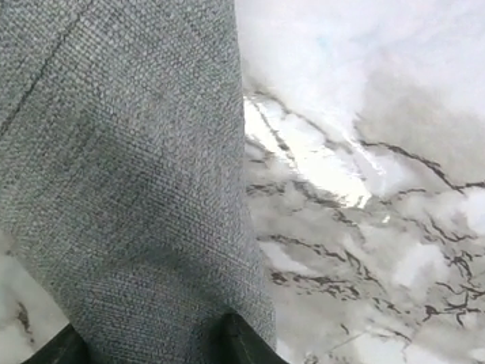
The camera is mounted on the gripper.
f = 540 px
### Compute the lateral displacement of the cloth at column 98, row 45 from the center of the fingertips.
left: 10 mm

### Measured only along the gripper's pointing direction, how far away from the fingertips is the cloth at column 98, row 45?
16 mm

